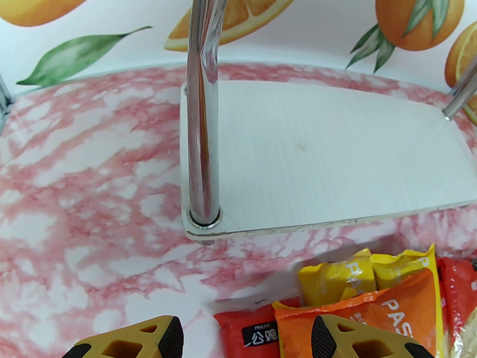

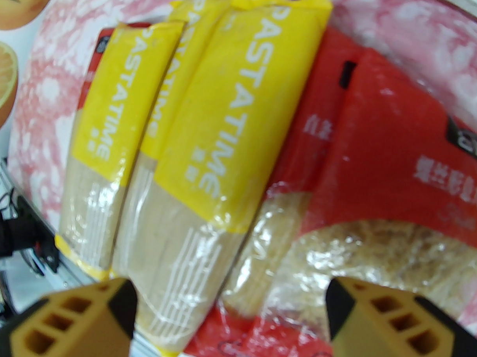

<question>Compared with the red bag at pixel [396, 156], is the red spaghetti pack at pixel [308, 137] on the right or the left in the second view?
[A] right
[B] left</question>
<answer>[B]</answer>
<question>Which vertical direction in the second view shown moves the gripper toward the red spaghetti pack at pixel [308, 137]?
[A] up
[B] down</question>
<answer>[A]</answer>
